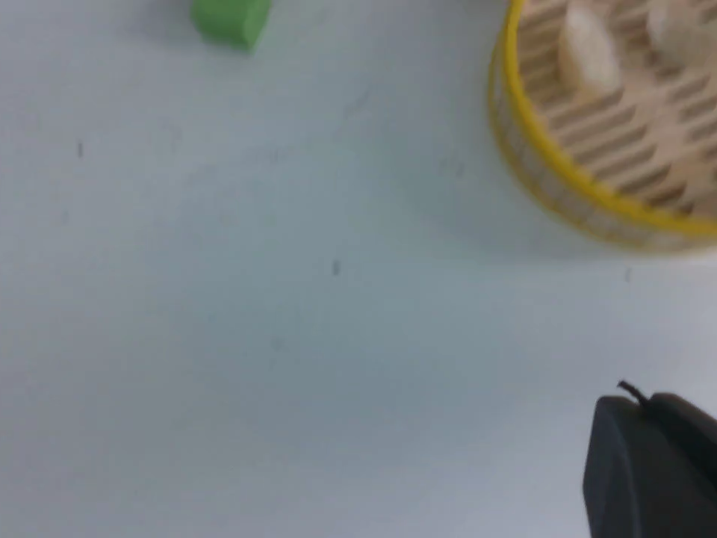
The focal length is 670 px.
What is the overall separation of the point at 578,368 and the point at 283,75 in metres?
0.267

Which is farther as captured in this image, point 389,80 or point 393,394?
point 389,80

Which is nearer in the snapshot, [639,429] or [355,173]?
[639,429]

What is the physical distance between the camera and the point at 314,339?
0.413 m

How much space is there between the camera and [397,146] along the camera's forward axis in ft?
1.437

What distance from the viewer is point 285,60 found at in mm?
453

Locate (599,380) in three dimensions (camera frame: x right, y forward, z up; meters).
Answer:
(0.145, 0.403, -0.067)

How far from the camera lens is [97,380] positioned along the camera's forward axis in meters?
0.412

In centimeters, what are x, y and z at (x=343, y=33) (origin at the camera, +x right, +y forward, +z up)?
(-1.0, 45.7, 15.8)

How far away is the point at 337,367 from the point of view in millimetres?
409

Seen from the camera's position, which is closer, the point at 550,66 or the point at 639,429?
the point at 639,429

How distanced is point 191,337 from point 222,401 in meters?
0.044

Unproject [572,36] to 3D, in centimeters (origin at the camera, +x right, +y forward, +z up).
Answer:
(13.0, 40.9, 14.1)

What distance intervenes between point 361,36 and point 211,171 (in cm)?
13.6

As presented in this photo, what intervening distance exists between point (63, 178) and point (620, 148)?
347 mm

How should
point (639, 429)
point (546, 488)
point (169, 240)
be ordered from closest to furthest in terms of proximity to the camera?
point (639, 429)
point (546, 488)
point (169, 240)

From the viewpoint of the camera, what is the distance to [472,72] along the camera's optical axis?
44.8cm

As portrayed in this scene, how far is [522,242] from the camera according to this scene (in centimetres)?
42.2

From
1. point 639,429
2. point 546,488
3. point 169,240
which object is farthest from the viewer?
point 169,240

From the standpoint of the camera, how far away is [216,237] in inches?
16.85

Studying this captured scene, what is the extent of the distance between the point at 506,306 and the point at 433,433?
0.089 metres

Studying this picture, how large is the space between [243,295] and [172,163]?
10.0cm

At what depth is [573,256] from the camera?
420 mm
